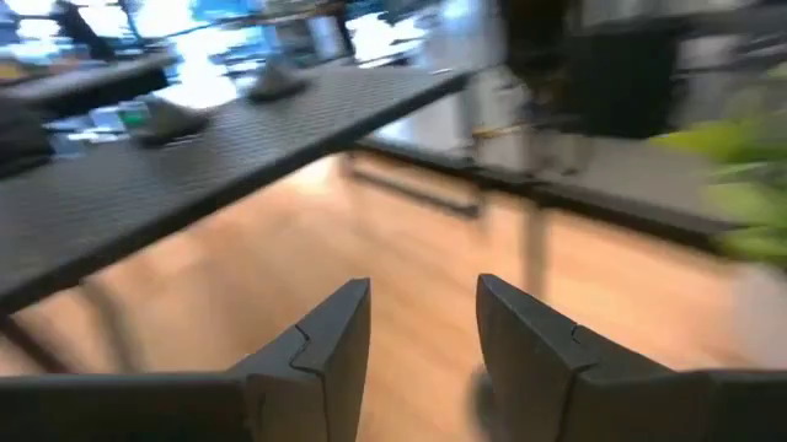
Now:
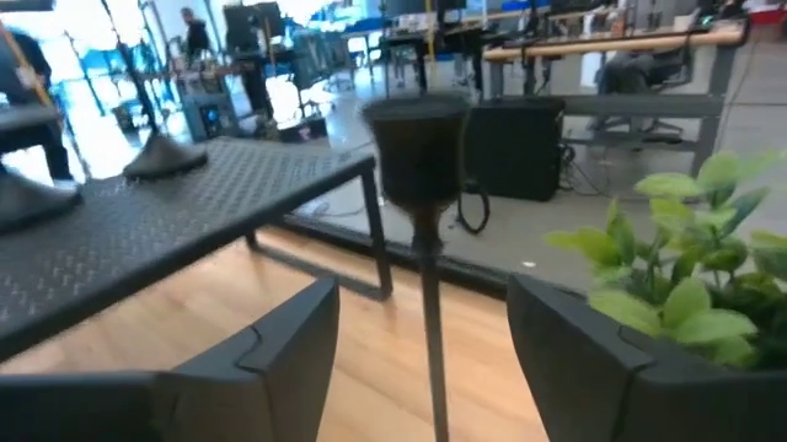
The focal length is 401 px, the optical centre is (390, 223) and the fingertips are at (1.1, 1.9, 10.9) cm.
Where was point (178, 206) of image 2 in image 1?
[288, 121]
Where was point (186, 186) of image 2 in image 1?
[294, 104]
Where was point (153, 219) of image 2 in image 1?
[267, 132]
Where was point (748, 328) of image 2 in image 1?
out of view
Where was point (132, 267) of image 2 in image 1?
[246, 170]
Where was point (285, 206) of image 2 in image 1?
[379, 122]
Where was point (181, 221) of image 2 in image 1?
[289, 134]
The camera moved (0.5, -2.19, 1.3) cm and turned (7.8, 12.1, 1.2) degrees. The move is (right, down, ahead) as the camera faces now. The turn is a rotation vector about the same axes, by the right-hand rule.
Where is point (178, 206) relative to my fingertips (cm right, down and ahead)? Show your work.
Match in image 1: (288, 121)
Lens distortion: small
With the camera's turn undone = (288, 121) rotated by (-7.8, -12.1, -1.2) degrees = (193, 175)
Parallax in y = 175 − 206 = -31 px
Pixels from centre = 175 − 223 = -48 px
Depth = (focal length × move down − pixels from centre × move ahead) ÷ parallax = (401 × (-2.19) − (-48) × 1.3) ÷ (-31) = (-878.19 − (-62.4)) ÷ (-31) = -815.79 ÷ (-31) = 26.3 cm
Right of the camera = (x − centre x) × depth ÷ focal length = (178 − 390) × 26.3 ÷ 401 = -13.9 cm
Down from the camera = (y − centre y) × depth ÷ focal length = (206 − 223) × 26.3 ÷ 401 = -1.1 cm
Offset = (right, down, depth) − fingertips = (-13.9, -1.1, 26.3) − (1.1, 1.9, 10.9) = (-15.0, -3.0, 15.4) cm
Between the fingers? no
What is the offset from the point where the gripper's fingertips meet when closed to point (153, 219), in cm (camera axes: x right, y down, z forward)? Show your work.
Match in image 1: (267, 132)
Lens distortion: small
With the camera's turn undone = (267, 132) rotated by (-7.8, -12.1, -1.2) degrees = (169, 186)
Parallax in y = 186 − 219 = -33 px
Pixels from centre = 186 − 223 = -37 px
Depth = (focal length × move down − pixels from centre × move ahead) ÷ parallax = (401 × (-2.19) − (-37) × 1.3) ÷ (-33) = (-878.19 − (-48.1)) ÷ (-33) = -830.09 ÷ (-33) = 25.2 cm
Right of the camera = (x − centre x) × depth ÷ focal length = (153 − 390) × 25.2 ÷ 401 = -14.9 cm
Down from the camera = (y − centre y) × depth ÷ focal length = (219 − 223) × 25.2 ÷ 401 = -0.3 cm
Offset = (right, down, depth) − fingertips = (-14.9, -0.3, 25.2) − (1.1, 1.9, 10.9) = (-16.0, -2.2, 14.3) cm
Between the fingers? no
